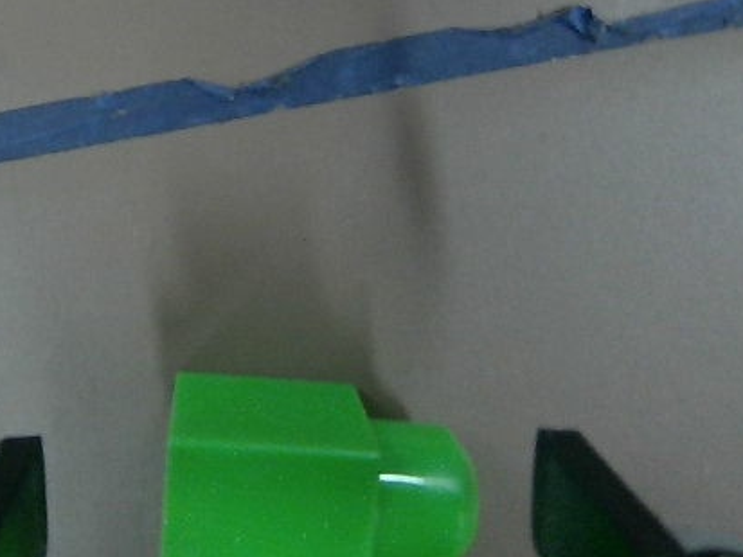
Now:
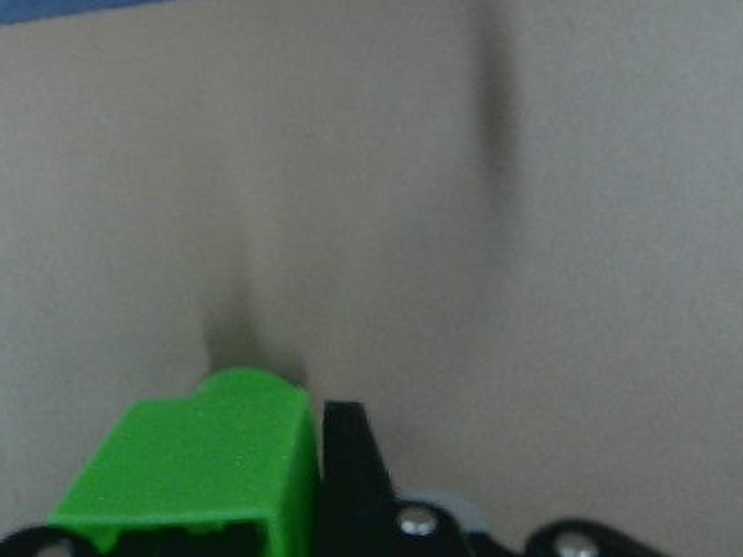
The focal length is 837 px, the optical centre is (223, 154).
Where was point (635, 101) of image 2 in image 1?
[606, 199]
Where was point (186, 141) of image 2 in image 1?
[210, 249]
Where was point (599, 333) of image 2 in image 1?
[591, 410]
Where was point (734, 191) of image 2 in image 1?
[702, 276]
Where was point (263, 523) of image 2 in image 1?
moved
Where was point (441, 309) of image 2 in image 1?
[446, 393]
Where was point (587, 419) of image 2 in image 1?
hidden
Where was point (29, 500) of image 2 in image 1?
out of view
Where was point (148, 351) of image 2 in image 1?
hidden
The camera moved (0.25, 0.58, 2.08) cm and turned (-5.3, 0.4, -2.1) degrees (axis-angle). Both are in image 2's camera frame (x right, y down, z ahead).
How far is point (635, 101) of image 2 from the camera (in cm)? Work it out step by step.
Match in image 1: (606, 199)
Lens distortion: small
With the camera's turn undone = (606, 199) rotated by (5.3, -0.4, 2.1) degrees = (598, 135)
Shift in x = 598 − 635 = -37 px
Pixels from centre = 598 − 223 = 375 px
Depth = (focal length × move right − pixels from centre × move ahead) ÷ shift = (837 × 0.25 − 375 × 2.08) ÷ (-37) = (209.25 − 780) ÷ (-37) = -570.75 ÷ (-37) = 15.4 cm
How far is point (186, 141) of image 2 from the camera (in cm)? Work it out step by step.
Match in image 1: (210, 249)
Lens distortion: small
With the camera's turn undone = (210, 249) rotated by (5.3, -0.4, 2.1) degrees = (202, 171)
Shift in y = 171 − 141 = 30 px
Pixels from centre = 171 − 154 = 17 px
Depth = (focal length × move down − pixels from centre × move ahead) ÷ shift = (837 × 0.58 − 17 × 2.08) ÷ 30 = (485.46 − 35.36) ÷ 30 = 450.1 ÷ 30 = 15.0 cm
